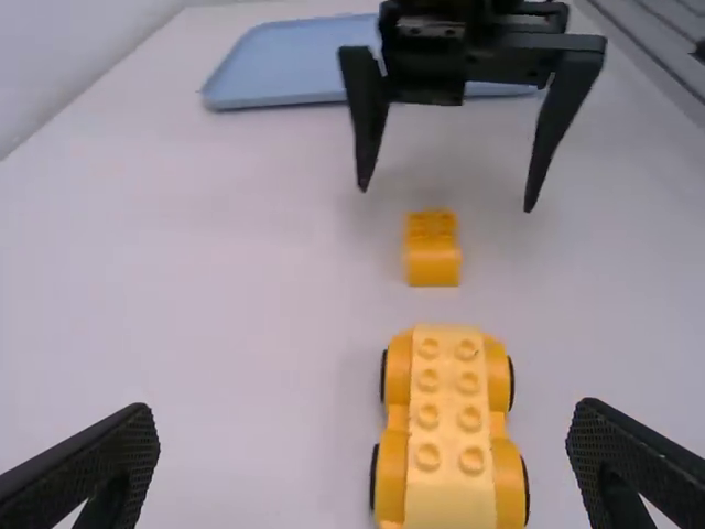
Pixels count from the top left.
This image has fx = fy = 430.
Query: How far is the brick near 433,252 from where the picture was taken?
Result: 256 mm.
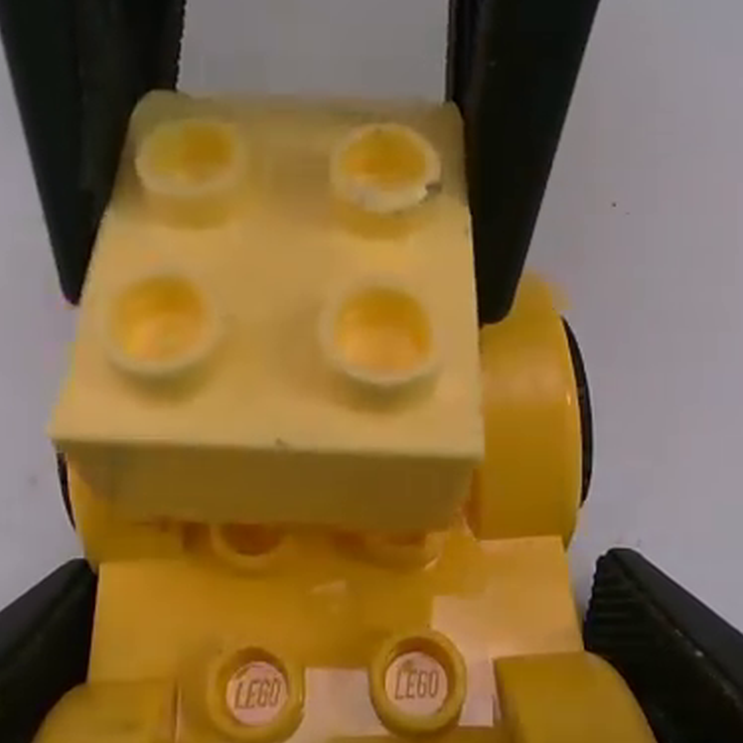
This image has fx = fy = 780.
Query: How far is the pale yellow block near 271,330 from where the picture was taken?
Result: 64 mm.
